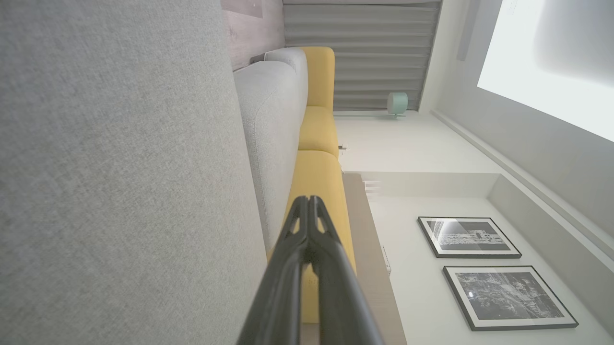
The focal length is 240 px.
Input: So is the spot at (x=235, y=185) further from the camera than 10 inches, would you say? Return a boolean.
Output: true
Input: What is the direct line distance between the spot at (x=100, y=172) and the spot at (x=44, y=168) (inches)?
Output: 1.1 inches
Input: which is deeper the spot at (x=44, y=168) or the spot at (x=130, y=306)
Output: the spot at (x=130, y=306)
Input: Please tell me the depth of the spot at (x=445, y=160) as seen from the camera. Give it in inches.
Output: 93.0 inches
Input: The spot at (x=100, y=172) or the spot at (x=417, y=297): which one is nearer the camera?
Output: the spot at (x=100, y=172)
